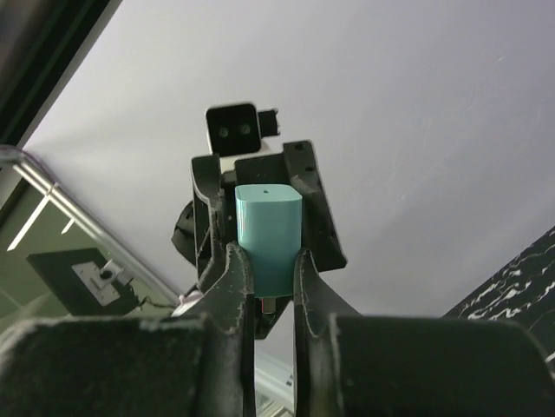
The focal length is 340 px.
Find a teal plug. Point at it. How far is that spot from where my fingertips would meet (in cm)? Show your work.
Where the fingertips would meet: pixel (276, 256), depth ≈ 14.9 cm
Teal plug: pixel (269, 208), depth ≈ 13.1 cm
Forward = object depth − fingertip depth = 13.1 − 14.9 = -1.8 cm
Right of the fingertips ≈ -0.3 cm
Down from the fingertips ≈ -2.1 cm
Distance = √(forward² + right² + down²) = √((-1.8)² + (-0.3)² + (-2.1)²) = 2.8 cm
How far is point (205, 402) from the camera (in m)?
0.046
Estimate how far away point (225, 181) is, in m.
0.248
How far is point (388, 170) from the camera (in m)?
0.690
